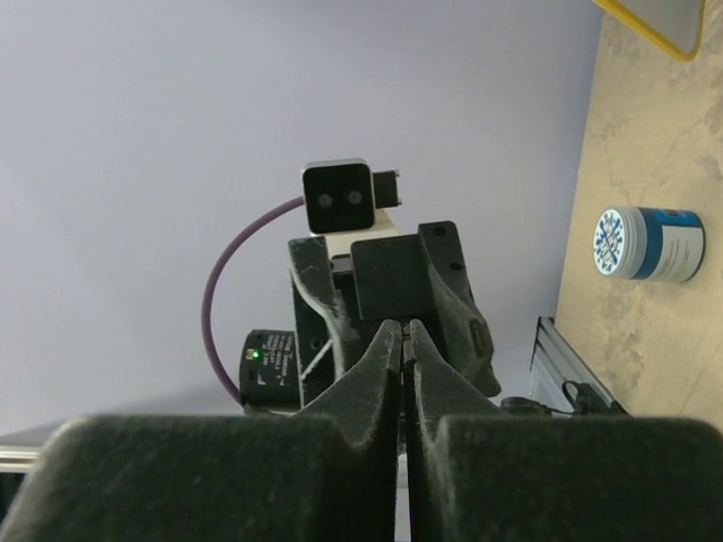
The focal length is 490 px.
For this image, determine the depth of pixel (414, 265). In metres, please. Depth: 0.273 metres.
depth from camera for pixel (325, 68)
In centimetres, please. It's about 68.2 centimetres away.
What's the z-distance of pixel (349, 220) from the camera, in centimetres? Its depth is about 30.6 centimetres.
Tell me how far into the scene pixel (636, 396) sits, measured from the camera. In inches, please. Roughly 18.7 inches.
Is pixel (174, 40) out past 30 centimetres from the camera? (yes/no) Yes
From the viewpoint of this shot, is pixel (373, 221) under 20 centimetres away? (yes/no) No
